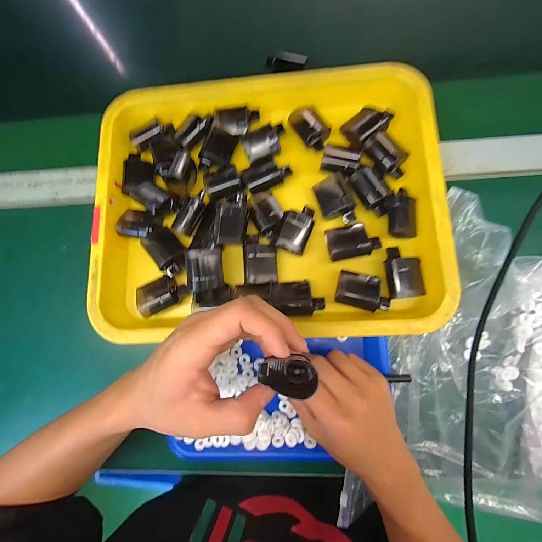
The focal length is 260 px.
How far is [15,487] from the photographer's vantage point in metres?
0.217

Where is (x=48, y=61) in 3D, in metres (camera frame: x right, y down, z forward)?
(-0.879, -0.828, 1.034)

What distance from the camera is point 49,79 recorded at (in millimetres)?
1046

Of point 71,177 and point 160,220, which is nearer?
point 160,220

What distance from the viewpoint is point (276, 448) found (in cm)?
28.5

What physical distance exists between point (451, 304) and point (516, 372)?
0.424 feet

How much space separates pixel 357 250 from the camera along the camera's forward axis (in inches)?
10.87

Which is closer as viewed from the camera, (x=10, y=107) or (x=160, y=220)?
(x=160, y=220)

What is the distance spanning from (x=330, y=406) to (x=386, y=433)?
6.3 centimetres

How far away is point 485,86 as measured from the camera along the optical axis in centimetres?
36.9

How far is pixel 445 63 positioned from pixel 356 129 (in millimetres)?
243

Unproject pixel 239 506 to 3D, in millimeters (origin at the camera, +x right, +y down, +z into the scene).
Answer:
(-33, 242, 269)

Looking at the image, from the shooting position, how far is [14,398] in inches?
14.97

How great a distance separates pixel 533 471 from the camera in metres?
0.277

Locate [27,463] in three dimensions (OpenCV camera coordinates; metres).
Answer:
(-0.204, 0.162, 0.220)

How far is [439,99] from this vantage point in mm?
411

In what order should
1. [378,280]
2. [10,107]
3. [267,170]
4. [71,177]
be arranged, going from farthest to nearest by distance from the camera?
[10,107] > [71,177] > [267,170] > [378,280]

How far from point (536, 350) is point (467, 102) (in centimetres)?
35.0

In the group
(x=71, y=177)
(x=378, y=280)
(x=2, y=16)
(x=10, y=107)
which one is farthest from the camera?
(x=10, y=107)

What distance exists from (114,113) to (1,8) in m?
1.035

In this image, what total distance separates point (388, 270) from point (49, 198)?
1.538 feet

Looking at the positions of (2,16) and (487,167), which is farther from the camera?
(2,16)

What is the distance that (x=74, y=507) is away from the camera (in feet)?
0.811
